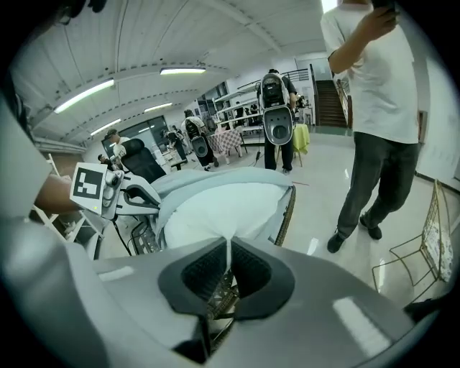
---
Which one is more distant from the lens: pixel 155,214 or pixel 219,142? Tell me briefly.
My answer is pixel 219,142.
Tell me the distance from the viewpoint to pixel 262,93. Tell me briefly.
Maybe 1.04 m.
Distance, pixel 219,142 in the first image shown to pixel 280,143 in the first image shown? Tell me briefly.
~1.53 m
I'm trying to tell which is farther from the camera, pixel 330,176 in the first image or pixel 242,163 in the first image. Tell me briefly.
Pixel 242,163 in the first image, by depth.
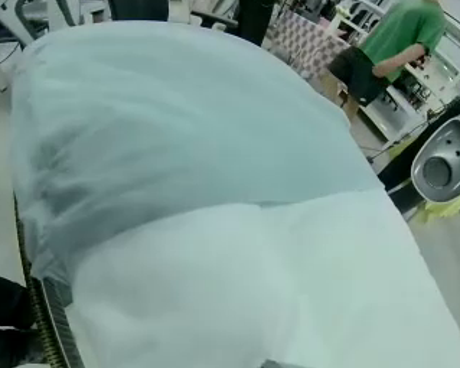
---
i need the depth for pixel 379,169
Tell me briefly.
I'd estimate 2.33 m.
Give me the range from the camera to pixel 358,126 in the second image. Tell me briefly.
Pixel 358,126 in the second image sits about 2.78 m away.
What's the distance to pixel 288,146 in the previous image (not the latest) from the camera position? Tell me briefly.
Maybe 1.38 m.
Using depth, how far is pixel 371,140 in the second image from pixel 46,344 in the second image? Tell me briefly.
Straight line: 3.36 m.
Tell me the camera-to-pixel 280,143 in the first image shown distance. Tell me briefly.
1.16 m from the camera.
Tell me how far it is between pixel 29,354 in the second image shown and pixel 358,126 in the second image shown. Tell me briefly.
They're about 3.60 m apart.
